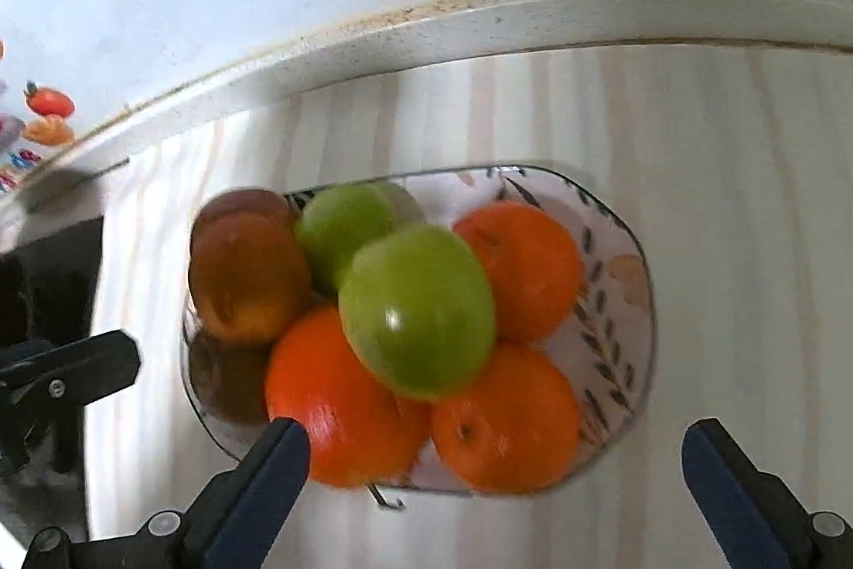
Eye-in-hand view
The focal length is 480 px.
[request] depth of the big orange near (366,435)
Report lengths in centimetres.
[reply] It's about 17.6 cm away.
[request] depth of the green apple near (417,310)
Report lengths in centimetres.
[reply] It's about 14.7 cm away.
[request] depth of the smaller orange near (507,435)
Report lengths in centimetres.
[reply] It's about 17.0 cm away.
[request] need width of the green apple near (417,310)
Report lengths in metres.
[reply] I'd put it at 0.051 m.
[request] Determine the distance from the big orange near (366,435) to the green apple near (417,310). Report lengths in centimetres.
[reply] I'd say 6.3 cm.
